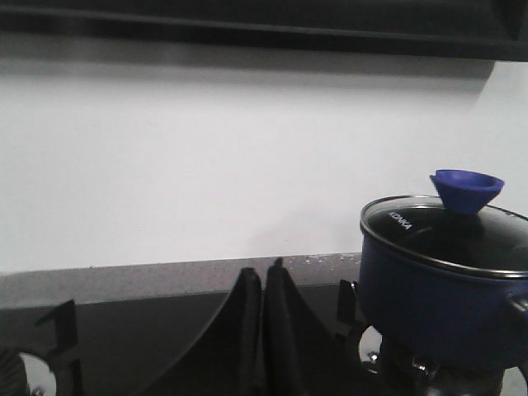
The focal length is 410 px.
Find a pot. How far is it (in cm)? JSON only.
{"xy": [442, 290], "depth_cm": 30.1}
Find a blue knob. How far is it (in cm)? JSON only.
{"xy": [466, 191], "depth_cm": 33.0}
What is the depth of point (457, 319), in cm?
30.2
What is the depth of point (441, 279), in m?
0.298
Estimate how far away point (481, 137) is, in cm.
63.9
